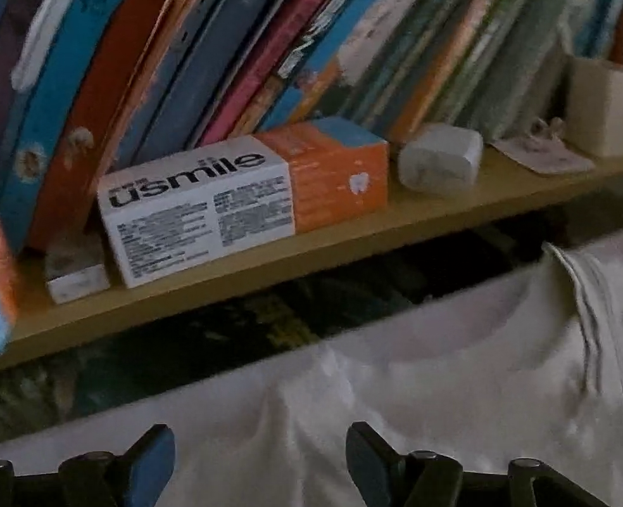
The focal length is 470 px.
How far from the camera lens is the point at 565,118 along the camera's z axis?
333mm

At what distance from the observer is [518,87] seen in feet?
1.022

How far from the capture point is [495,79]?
302 mm

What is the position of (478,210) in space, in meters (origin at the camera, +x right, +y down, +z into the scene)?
(0.095, -0.026, 0.258)

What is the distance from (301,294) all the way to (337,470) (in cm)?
17.3

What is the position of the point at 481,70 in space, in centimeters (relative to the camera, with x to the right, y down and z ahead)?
(11.8, -12.8, 29.5)

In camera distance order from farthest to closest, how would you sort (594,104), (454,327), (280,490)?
1. (594,104)
2. (454,327)
3. (280,490)

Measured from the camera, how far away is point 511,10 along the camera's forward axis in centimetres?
28.4

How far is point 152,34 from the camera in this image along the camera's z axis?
0.627ft

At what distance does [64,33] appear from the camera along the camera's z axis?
186mm

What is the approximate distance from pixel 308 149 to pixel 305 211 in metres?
0.031

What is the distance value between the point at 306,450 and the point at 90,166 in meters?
0.170

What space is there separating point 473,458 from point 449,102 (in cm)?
22.6

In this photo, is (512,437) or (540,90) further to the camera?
(540,90)

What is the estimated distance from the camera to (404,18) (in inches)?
10.55

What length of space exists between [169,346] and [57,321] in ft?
0.326

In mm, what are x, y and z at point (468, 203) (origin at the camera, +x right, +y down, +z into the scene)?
(89, -30, 257)

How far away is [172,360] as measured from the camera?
10.88 inches

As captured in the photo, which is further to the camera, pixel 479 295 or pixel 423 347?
pixel 479 295

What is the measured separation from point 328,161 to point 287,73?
6.0cm

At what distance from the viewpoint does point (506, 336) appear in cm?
20.7

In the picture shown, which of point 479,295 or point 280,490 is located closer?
point 280,490

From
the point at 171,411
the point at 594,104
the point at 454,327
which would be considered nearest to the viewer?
the point at 171,411
